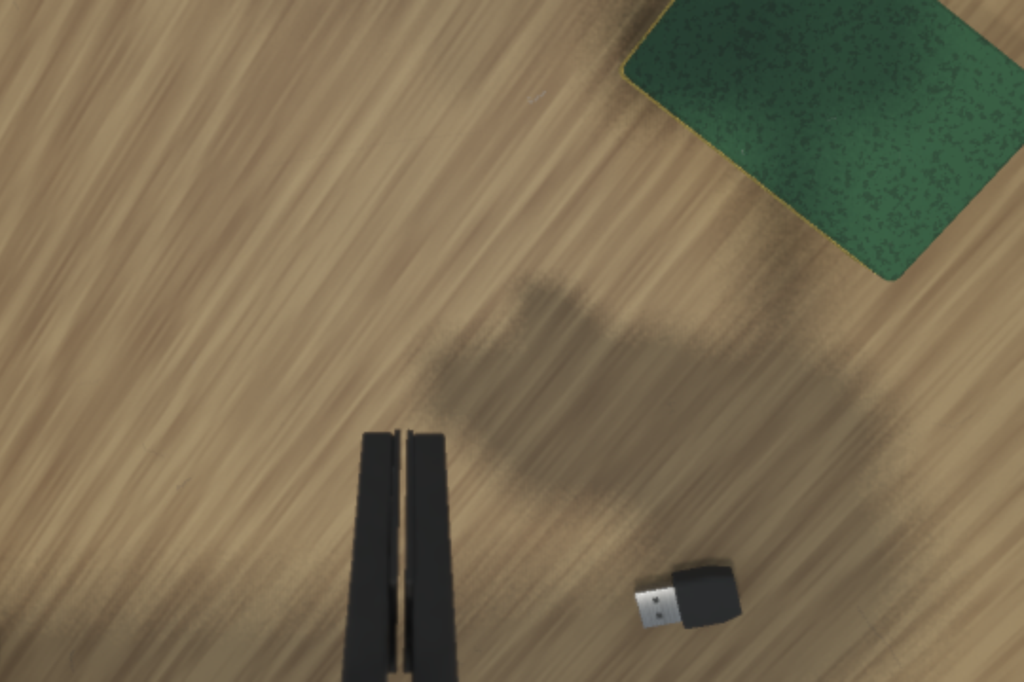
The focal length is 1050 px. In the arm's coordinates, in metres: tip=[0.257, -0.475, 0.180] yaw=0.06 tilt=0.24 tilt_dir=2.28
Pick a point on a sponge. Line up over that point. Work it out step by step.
Sponge: at (842, 110)
Going straight down, the gripper lands at: (480, 286)
Offset right in the image: about 0.089 m
Offset up in the image: about 0.054 m
Image right, in the arm's axes = (cos(yaw), sin(yaw)) = (cos(0.06), sin(0.06)) = (0.998, 0.060)
Image up, in the arm's axes = (-sin(yaw), cos(yaw)) = (-0.060, 0.998)
Move = offset right * image right + offset up * image up = 0.089 * (0.998, 0.060) + 0.054 * (-0.060, 0.998) = (0.086, 0.059) m
Goal = tip + move = (0.257, -0.475) + (0.086, 0.059) = (0.343, -0.416) m
Length of the move = sqrt(0.086^2 + 0.059^2) = 0.104 m
Lined up before the move (within 0.02 m)? 0.104 >= 0.02, so no
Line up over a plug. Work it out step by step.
Plug: at (691, 599)
Going straight down, the gripper lands at: (480, 286)
Offset right in the image: about 0.068 m
Offset up in the image: about -0.091 m
Image right, in the arm's axes = (cos(yaw), sin(yaw)) = (cos(0.06), sin(0.06)) = (0.998, 0.060)
Image up, in the arm's axes = (-sin(yaw), cos(yaw)) = (-0.060, 0.998)
Move = offset right * image right + offset up * image up = 0.068 * (0.998, 0.060) + (-0.091) * (-0.060, 0.998) = (0.073, -0.087) m
Goal = tip + move = (0.257, -0.475) + (0.073, -0.087) = (0.330, -0.562) m
Length of the move = sqrt(0.073^2 + (-0.087)^2) = 0.114 m
Lined up before the move (within 0.02 m)? 0.114 >= 0.02, so no
